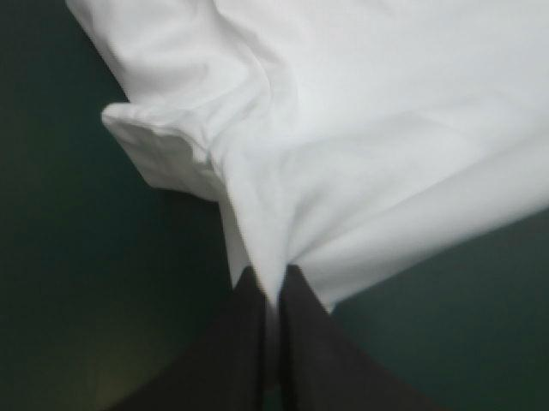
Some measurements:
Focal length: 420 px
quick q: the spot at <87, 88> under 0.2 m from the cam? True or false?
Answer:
false
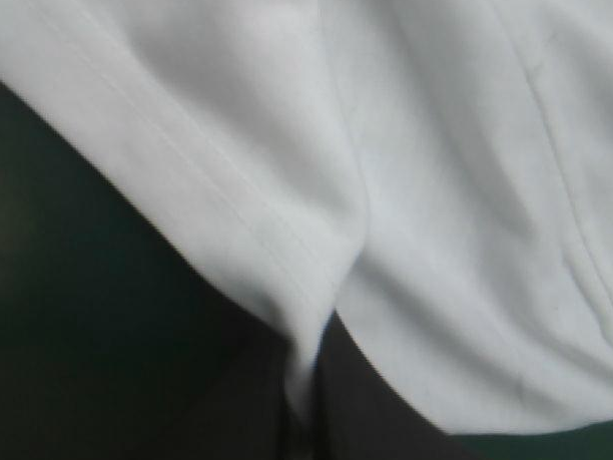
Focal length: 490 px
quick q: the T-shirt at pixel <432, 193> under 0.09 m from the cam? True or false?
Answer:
false
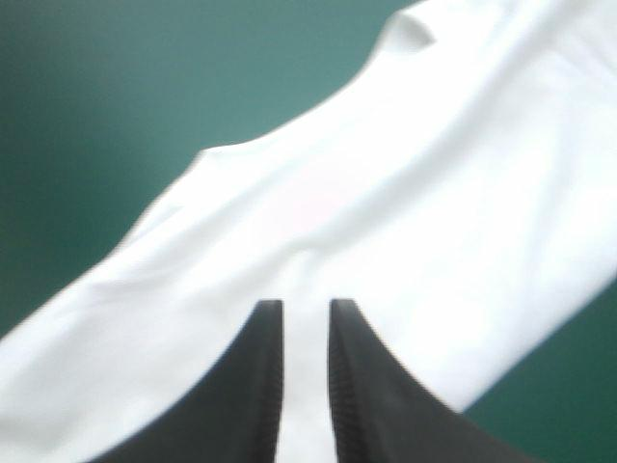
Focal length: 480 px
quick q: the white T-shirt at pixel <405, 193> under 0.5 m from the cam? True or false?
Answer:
true
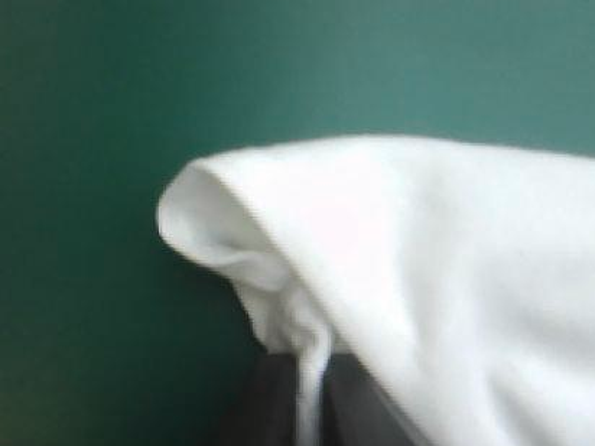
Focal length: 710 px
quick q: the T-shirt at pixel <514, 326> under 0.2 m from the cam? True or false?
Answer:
true
